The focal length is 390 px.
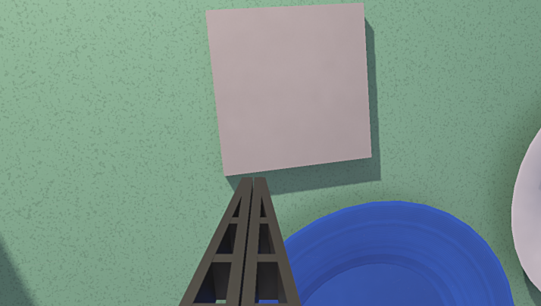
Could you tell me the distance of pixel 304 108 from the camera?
0.772 ft

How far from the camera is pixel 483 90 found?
0.270m

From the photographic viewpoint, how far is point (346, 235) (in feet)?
0.810

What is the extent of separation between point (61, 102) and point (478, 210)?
28.3cm

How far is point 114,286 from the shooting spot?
23.1 cm

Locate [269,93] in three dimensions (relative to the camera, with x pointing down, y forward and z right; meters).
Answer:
(-0.035, 0.230, -0.001)

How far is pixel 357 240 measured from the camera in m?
0.250

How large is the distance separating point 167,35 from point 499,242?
10.76 inches

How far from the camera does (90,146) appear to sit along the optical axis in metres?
0.220

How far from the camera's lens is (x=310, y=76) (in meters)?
0.234

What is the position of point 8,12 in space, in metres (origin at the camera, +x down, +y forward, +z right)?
(-0.074, 0.204, -0.138)

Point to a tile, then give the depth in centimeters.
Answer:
[289,85], 23.2 centimeters

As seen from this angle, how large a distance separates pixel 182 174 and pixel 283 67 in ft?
0.289

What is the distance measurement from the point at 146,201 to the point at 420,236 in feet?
0.589

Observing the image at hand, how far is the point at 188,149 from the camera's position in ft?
0.760
